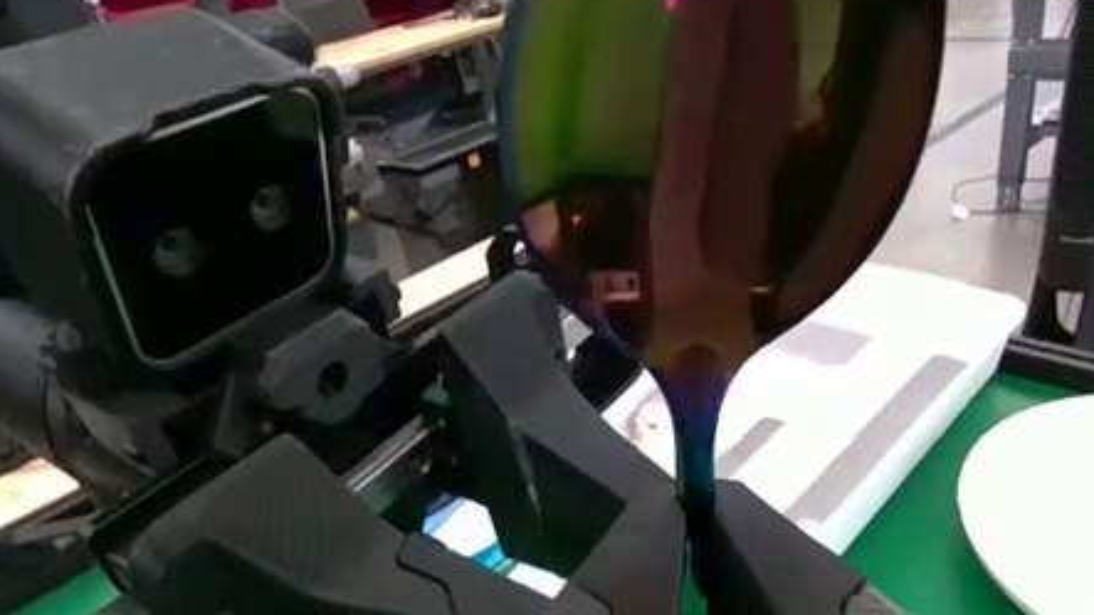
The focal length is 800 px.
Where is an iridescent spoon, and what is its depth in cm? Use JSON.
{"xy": [722, 72], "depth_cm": 8.2}
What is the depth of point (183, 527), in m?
0.114
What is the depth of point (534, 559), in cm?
16.6
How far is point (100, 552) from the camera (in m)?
0.125
